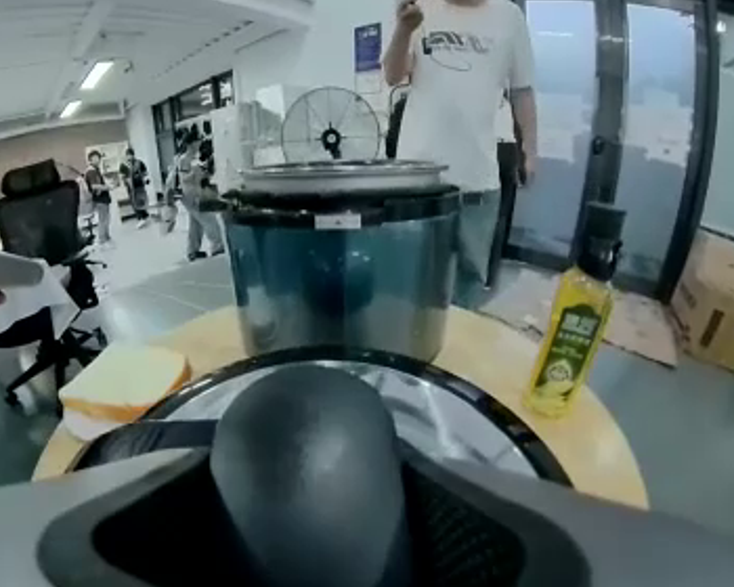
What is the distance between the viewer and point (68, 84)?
2976 millimetres

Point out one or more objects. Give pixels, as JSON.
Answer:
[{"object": "round black knob", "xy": [313, 493]}]

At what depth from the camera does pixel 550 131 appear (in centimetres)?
238.7

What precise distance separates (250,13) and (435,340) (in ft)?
11.576

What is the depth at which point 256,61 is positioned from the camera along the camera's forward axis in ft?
10.639

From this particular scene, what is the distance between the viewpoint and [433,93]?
3.370 ft

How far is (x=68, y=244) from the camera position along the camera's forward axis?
1.163 meters

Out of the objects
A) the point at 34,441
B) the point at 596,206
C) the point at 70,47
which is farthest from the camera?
the point at 70,47

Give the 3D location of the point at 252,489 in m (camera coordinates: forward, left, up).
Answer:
(0.085, 0.034, -0.062)

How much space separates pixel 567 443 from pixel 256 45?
4.544 metres

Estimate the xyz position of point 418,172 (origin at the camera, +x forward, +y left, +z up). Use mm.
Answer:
(243, -42, 94)

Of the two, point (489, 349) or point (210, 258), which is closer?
point (489, 349)

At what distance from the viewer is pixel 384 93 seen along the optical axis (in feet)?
8.821

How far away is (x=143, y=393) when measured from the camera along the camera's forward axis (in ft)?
0.829

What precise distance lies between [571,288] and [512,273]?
265.0cm

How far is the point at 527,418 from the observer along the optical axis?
0.295 m

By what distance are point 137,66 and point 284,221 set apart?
5.626 metres

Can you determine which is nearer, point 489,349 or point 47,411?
point 489,349
